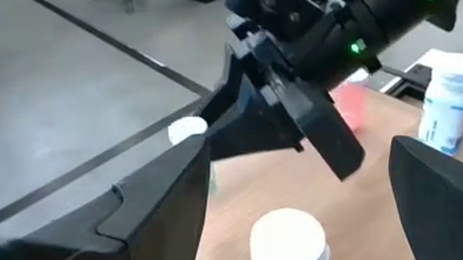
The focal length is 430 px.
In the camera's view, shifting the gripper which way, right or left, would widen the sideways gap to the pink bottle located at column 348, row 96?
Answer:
Left.
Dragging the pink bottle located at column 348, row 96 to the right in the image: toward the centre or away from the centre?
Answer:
Away from the centre.
